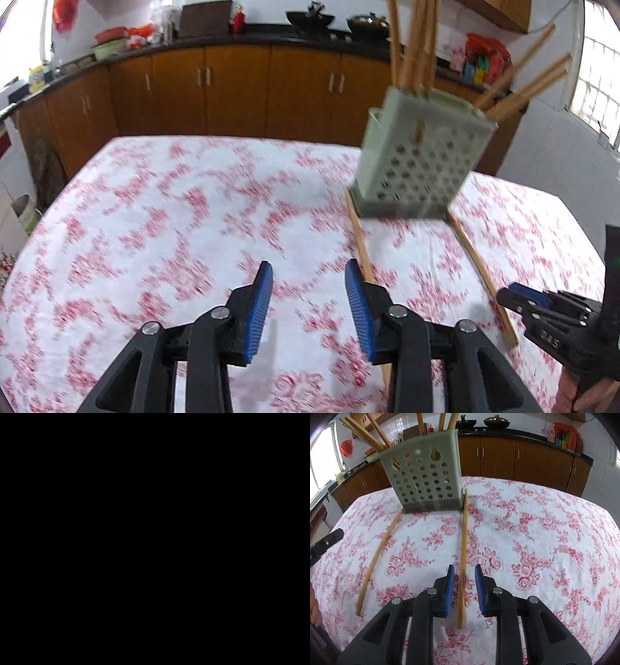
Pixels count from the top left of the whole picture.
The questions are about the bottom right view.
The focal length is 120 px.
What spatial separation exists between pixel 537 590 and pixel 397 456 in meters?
0.269

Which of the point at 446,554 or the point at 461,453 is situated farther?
the point at 461,453

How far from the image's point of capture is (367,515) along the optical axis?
0.253m

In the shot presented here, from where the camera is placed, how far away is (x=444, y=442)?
0.391 ft

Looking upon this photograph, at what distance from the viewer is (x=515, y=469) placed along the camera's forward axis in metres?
1.083

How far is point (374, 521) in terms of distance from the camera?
0.752 ft

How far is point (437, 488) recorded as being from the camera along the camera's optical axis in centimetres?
18.5

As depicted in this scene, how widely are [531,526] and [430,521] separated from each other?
174mm

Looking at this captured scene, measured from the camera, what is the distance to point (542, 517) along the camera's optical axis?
7.52 inches

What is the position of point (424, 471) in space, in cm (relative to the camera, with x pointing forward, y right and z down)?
(15.6, -6.2, -10.7)

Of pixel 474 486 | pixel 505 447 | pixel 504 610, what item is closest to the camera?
pixel 504 610

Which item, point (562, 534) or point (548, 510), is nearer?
point (562, 534)

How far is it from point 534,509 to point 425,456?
22.0 centimetres

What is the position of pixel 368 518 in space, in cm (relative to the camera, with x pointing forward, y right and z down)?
(24.3, -26.5, -5.7)

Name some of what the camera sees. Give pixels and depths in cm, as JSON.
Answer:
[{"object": "pale green perforated utensil holder", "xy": [426, 480], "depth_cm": 17.2}, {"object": "table", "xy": [542, 533], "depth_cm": 16.8}]

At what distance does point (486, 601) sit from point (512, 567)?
78 mm

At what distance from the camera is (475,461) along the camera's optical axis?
42.70 inches

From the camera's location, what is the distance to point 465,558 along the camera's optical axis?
0.494ft
